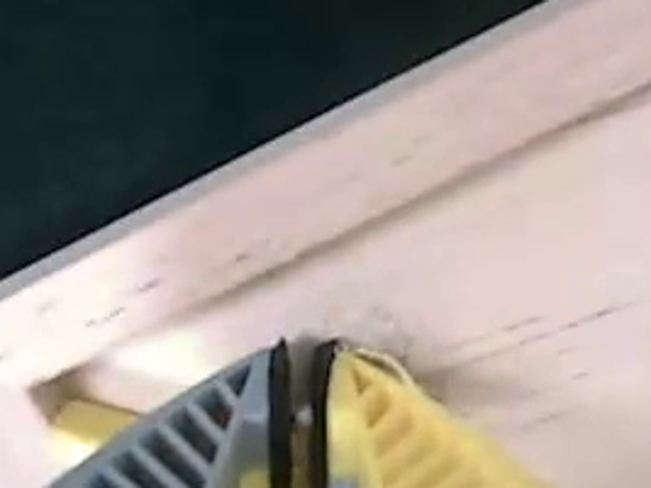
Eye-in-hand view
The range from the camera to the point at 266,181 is 0.11m.
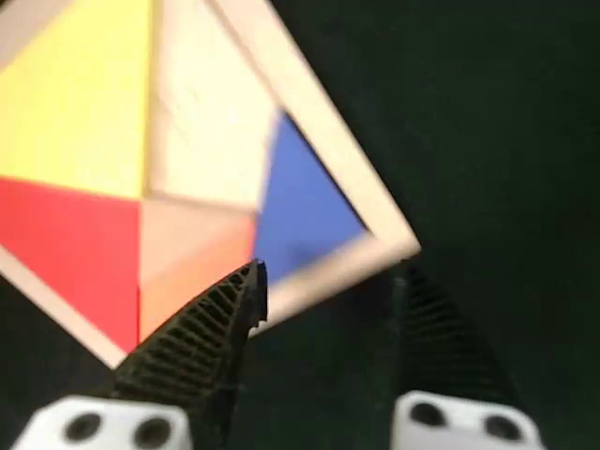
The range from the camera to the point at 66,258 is 0.15m.
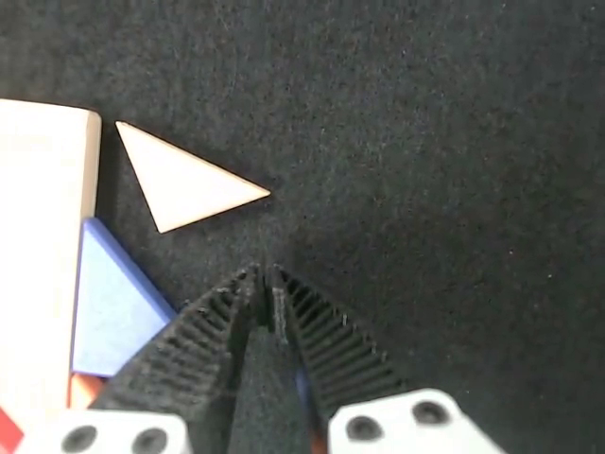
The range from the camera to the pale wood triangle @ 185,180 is 0.13m.
